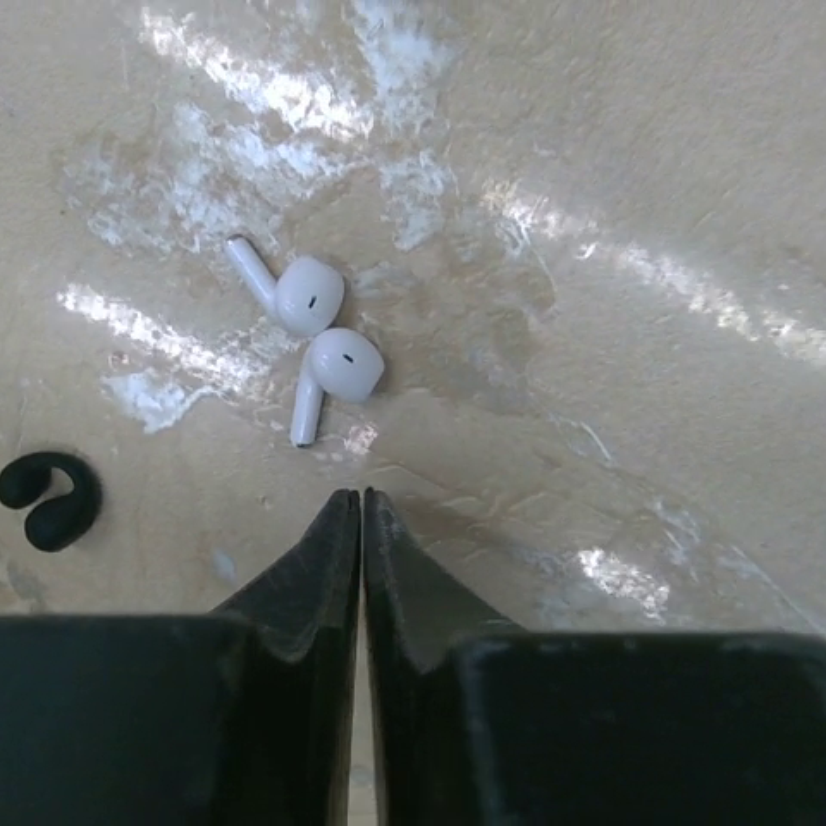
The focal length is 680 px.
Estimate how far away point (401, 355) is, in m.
0.160
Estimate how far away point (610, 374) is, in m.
0.152
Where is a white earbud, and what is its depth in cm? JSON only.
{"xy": [303, 300], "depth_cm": 14.9}
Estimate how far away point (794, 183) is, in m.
0.139
